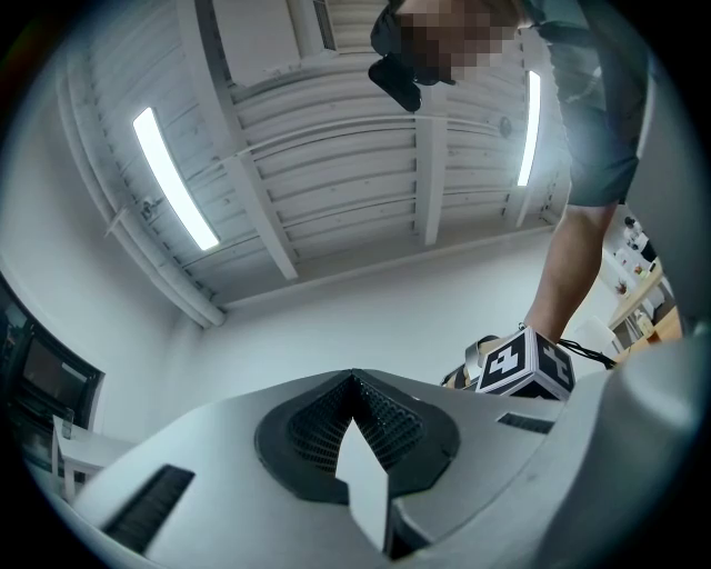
What's the depth of the spot at (x=222, y=299) in this frame? Measure in m. Roughly is fine. Tell me briefly.
About 2.0 m from the camera.
camera distance: the spot at (x=267, y=149) less than the spot at (x=474, y=258)? True or false?
true
Determine whether the spot at (x=349, y=336) is positioned at a distance of less than 3 m from the camera. True or false?
true
how far is the spot at (x=267, y=149) from the spot at (x=349, y=336) in real life
Measure in m. Roughly is fine. Tell me briefly.
Somewhere around 1.8 m.
How far off is the spot at (x=222, y=299) from the spot at (x=443, y=317)? Measure in m. Roughly is fine. Tell me briefly.
It's about 2.7 m.
